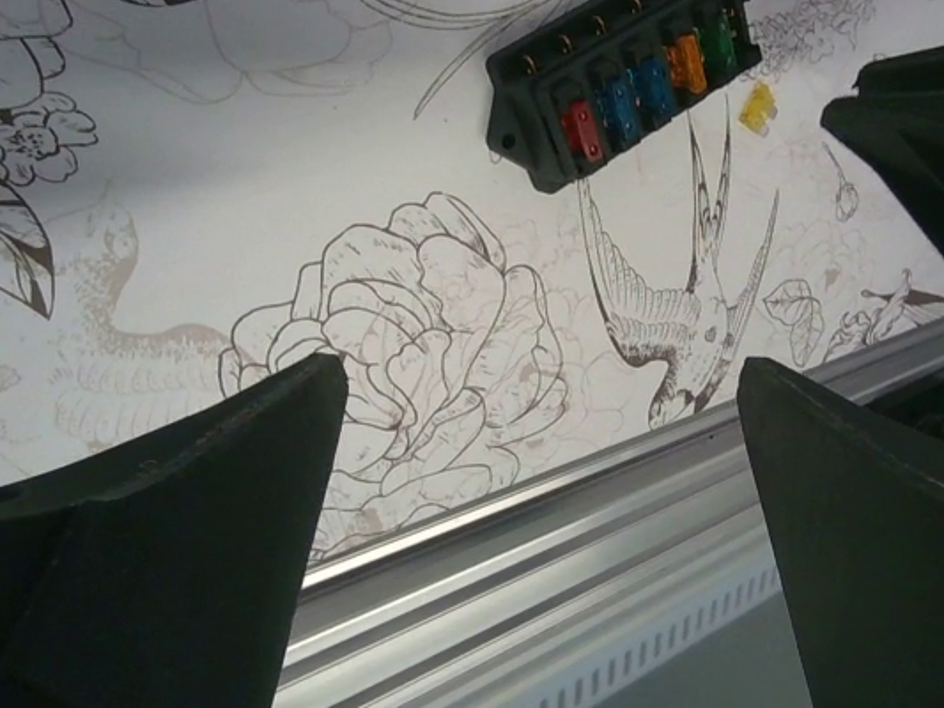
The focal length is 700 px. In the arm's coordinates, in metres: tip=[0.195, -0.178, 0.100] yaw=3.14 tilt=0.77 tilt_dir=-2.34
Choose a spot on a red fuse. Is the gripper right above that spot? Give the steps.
Red fuse: pixel (580, 128)
Going straight down, the gripper lands at: (362, 257)
Error right in the image ≈ 0.061 m
Error up in the image ≈ 0.040 m
Image right, in the arm's axes = (cos(yaw), sin(yaw)) = (cos(3.14), sin(3.14)) = (-1.000, 0.002)
Image up, in the arm's axes = (-sin(yaw), cos(yaw)) = (-0.002, -1.000)
Move = error right × image right + error up × image up = 0.061 × (-1.000, 0.002) + 0.040 × (-0.002, -1.000) = (-0.061, -0.040) m
Target = tip + move = (0.195, -0.178) + (-0.061, -0.040) = (0.134, -0.218) m
Length of the move = √((-0.061)² + (-0.040)²) = 0.073 m
Lined up (within 0.02 m)? 0.073 ≥ 0.02, so no
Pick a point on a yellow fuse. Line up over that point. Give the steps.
Yellow fuse: pixel (757, 110)
Going straight down, the gripper lands at: (362, 257)
Error right in the image ≈ 0.185 m
Error up in the image ≈ 0.036 m
Image right, in the arm's axes = (cos(yaw), sin(yaw)) = (cos(3.14), sin(3.14)) = (-1.000, 0.002)
Image up, in the arm's axes = (-sin(yaw), cos(yaw)) = (-0.002, -1.000)
Move = error right × image right + error up × image up = 0.185 × (-1.000, 0.002) + 0.036 × (-0.002, -1.000) = (-0.185, -0.036) m
Target = tip + move = (0.195, -0.178) + (-0.185, -0.036) = (0.010, -0.214) m
Length of the move = √((-0.185)² + (-0.036)²) = 0.188 m
Lined up to begin with (within 0.02 m)? 0.188 ≥ 0.02, so no
